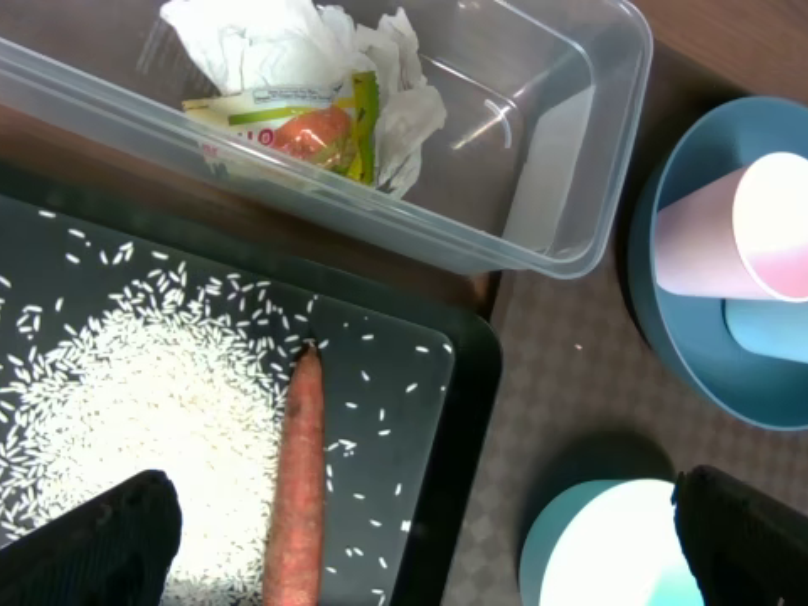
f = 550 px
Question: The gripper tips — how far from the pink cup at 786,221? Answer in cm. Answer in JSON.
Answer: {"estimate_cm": 29.6}

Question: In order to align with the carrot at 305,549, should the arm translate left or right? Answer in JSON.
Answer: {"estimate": "left"}

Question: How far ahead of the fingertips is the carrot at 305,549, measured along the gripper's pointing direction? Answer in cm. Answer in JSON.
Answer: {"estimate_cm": 10.6}

